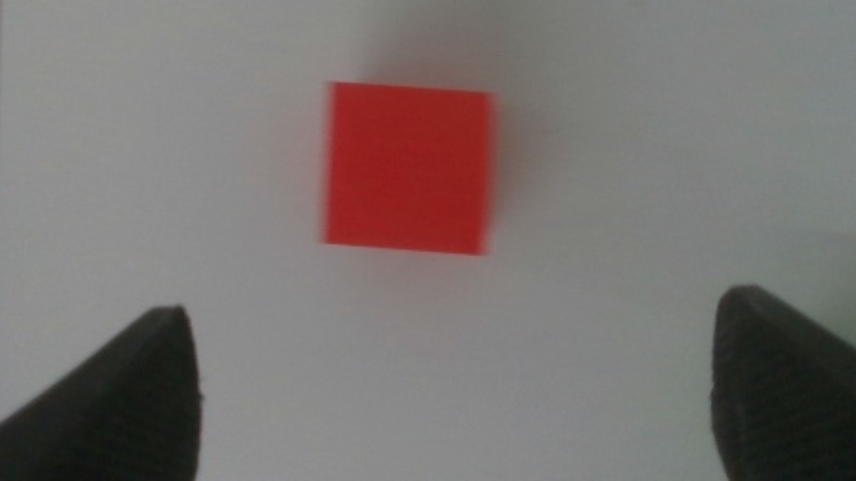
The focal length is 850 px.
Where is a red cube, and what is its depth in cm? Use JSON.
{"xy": [409, 168], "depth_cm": 25.5}
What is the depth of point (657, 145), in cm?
30.5
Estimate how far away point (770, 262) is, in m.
0.303
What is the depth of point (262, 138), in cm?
30.8
